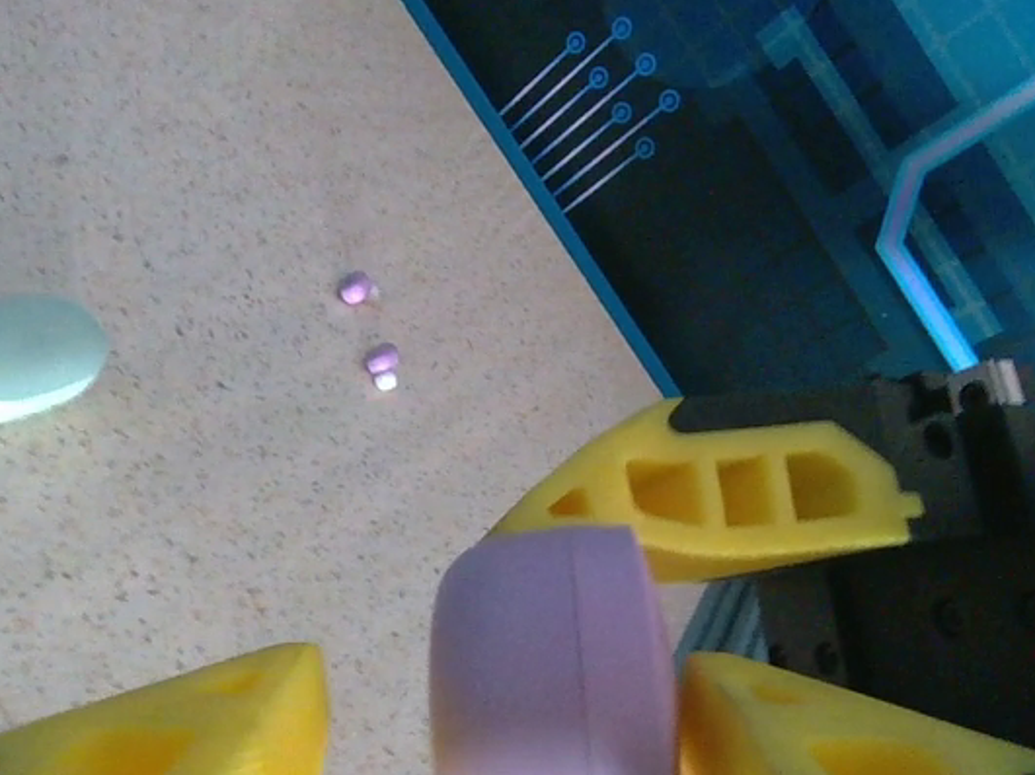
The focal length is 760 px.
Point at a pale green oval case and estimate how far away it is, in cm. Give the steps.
Location: (18, 357)
Edges: (2, 300), (30, 415)
Size in pixels = √((30 − 2)² + (415 − 300)²) = 118 px
Actual size ≈ 4.4 cm
Distance from the camera = focal length × actual size / size in pixels = 760 × 4.4 / 118 = 28.3 cm
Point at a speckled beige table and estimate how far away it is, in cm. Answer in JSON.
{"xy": [160, 139], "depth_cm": 40.0}
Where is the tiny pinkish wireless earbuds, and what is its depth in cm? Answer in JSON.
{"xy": [383, 359], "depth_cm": 42.4}
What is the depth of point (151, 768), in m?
0.071
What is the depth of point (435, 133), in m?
0.602
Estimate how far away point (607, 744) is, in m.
0.083
